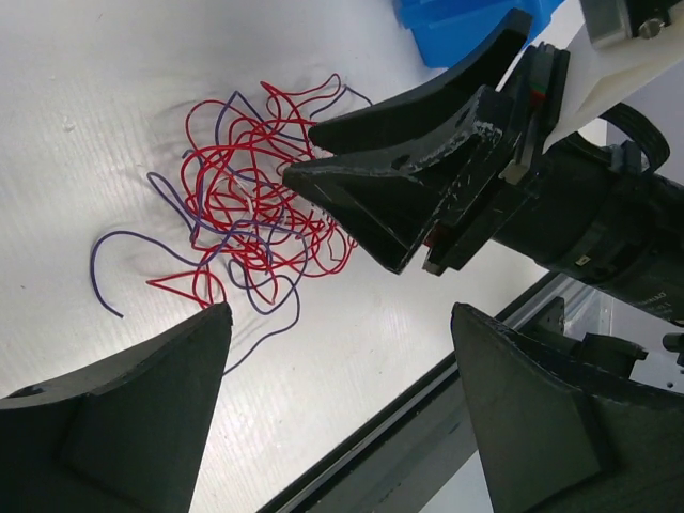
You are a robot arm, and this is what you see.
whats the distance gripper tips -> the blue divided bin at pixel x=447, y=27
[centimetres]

26.4

